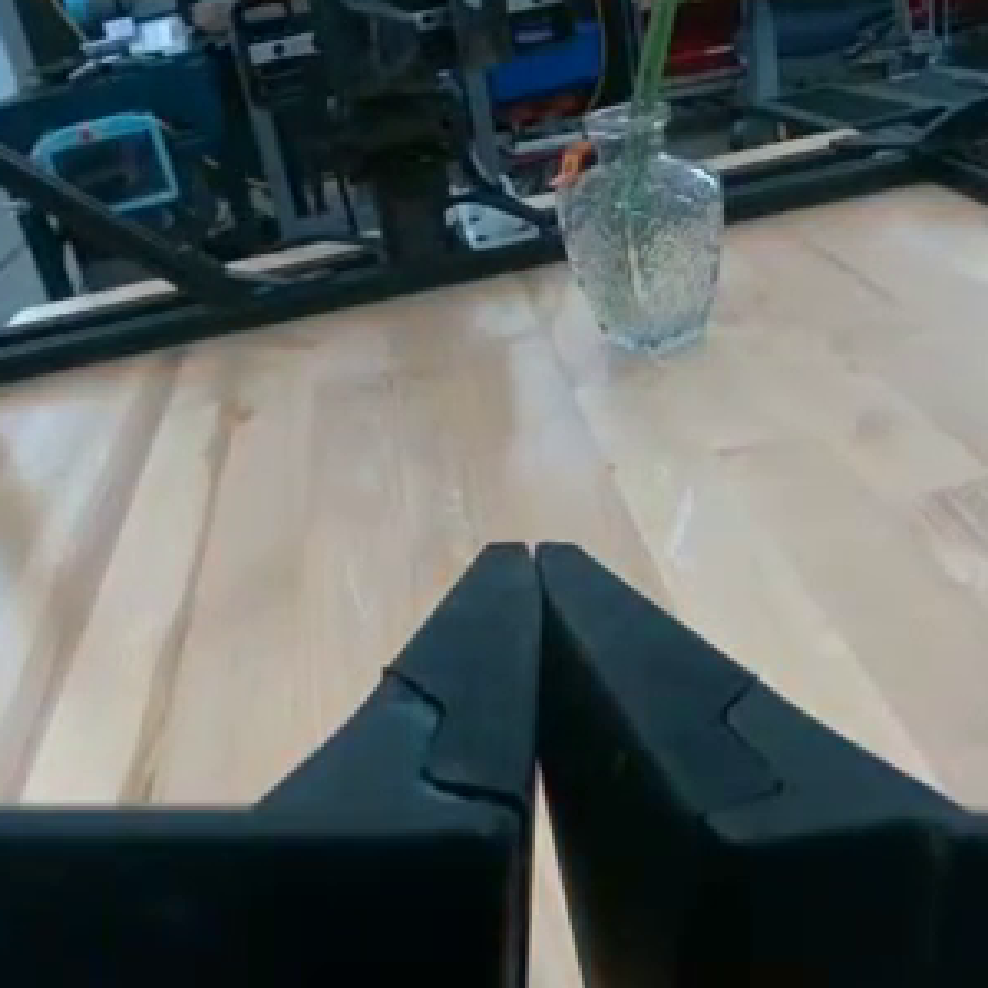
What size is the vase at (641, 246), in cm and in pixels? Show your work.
Actual span ≈ 13.0 cm
Edges: (641, 107), (641, 351)
Span in the image = 351 - 107 = 244 px
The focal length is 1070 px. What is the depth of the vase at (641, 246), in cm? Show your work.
Distance = focal length × actual span / span in the image = 1070 × 13.0 / 244 = 57.0 cm
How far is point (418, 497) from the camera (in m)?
0.496
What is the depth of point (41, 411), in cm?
70.5
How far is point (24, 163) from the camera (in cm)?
71.4
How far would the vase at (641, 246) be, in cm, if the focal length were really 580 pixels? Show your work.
Distance = focal length × actual span / span in the image = 580 × 13.0 / 244 = 30.9 cm
